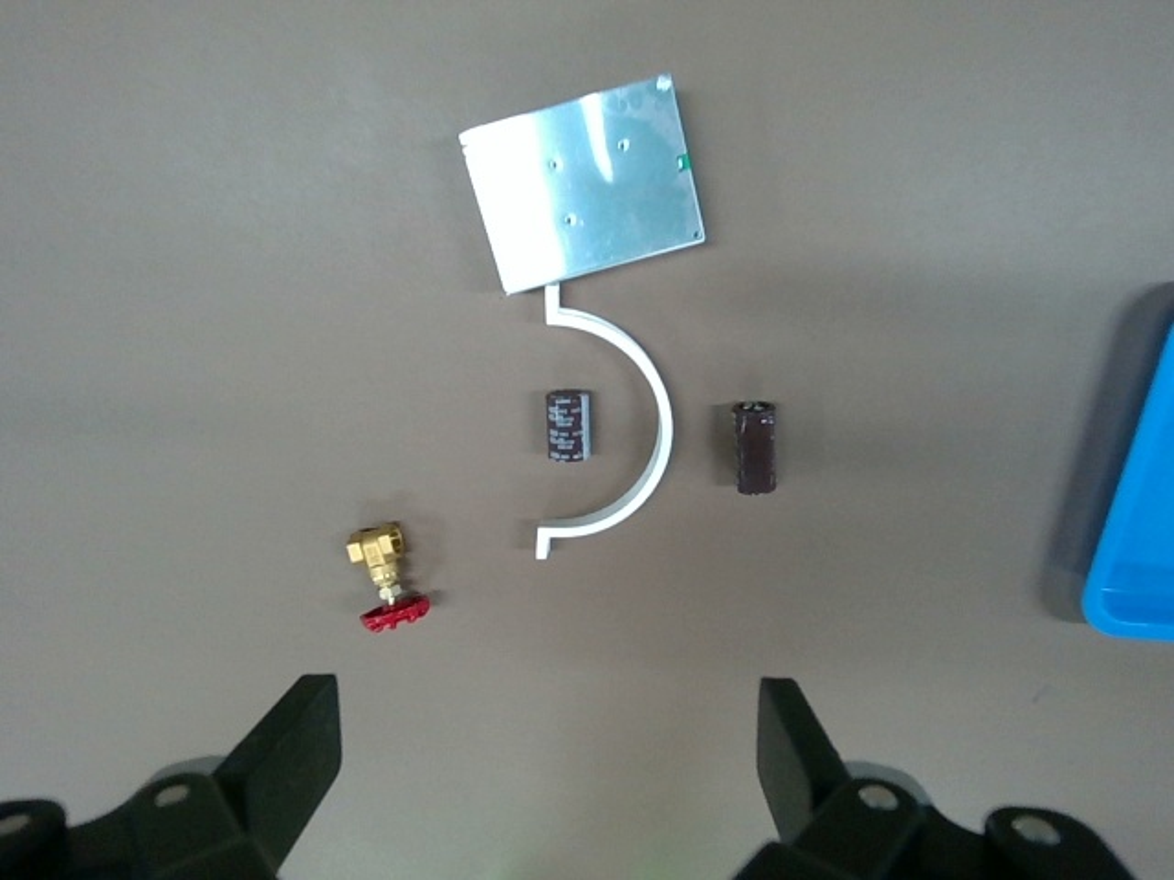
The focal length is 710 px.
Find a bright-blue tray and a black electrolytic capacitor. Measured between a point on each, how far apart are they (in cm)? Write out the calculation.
Bright-blue tray: at (1130, 495), depth ≈ 49.6 cm
Black electrolytic capacitor: at (567, 424), depth ≈ 48.8 cm
Offset across the image ≈ 39.9 cm
Depth offset = 49.6 − 48.8 = 0.8 cm
Distance = √(offset across the image² + depth offset²) = √(39.9² + 0.8²) = 39.9 cm
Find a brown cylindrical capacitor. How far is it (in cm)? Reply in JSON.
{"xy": [753, 448], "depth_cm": 49.4}
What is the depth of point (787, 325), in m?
0.495
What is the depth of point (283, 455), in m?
0.526
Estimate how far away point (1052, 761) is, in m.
0.605
